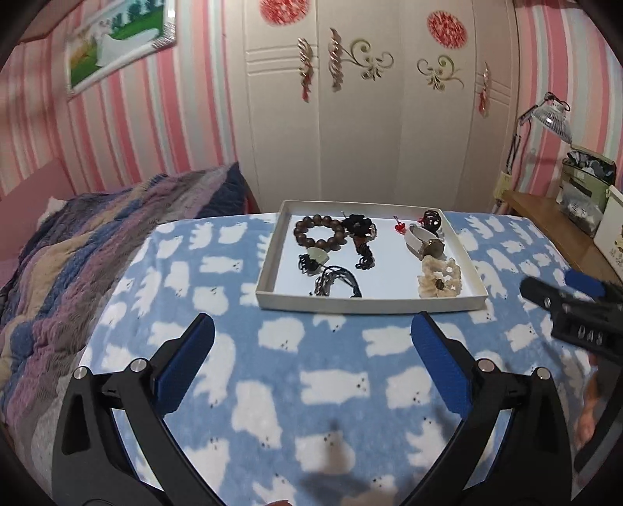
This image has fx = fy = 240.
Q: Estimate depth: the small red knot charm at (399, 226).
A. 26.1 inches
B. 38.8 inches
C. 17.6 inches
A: C. 17.6 inches
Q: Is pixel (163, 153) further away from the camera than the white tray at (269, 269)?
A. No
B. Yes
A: B. Yes
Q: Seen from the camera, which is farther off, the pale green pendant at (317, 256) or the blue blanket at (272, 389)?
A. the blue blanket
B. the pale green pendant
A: B. the pale green pendant
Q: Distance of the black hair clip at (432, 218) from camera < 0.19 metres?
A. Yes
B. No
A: B. No
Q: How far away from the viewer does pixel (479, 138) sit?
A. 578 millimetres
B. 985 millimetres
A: B. 985 millimetres
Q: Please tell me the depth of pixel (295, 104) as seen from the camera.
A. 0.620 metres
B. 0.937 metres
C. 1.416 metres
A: B. 0.937 metres
